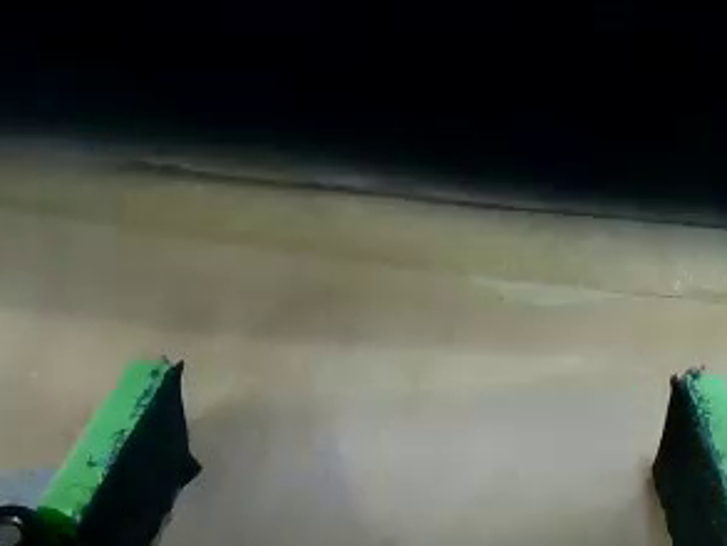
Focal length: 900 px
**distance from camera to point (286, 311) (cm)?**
25.9 centimeters

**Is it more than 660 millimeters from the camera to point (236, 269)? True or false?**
false

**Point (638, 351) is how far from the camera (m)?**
0.263 meters

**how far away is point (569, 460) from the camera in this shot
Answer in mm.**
233 millimeters

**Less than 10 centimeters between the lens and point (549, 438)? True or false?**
false

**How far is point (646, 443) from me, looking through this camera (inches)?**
9.4 inches

